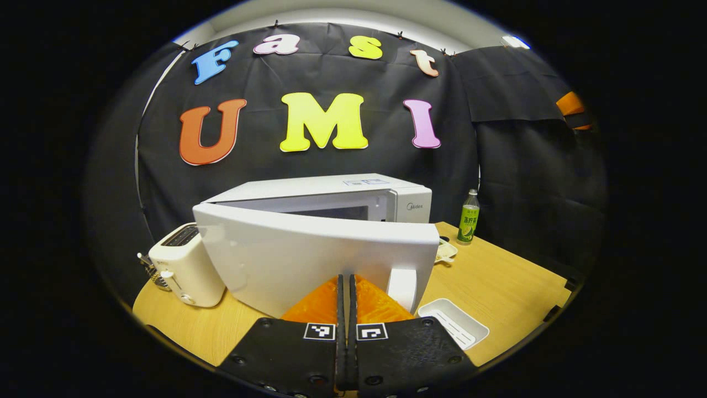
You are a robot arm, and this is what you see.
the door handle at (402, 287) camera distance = 114 mm.
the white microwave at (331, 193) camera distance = 265 mm.
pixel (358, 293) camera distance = 108 mm.
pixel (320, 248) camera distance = 139 mm.
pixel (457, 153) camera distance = 770 mm.
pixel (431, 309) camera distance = 239 mm.
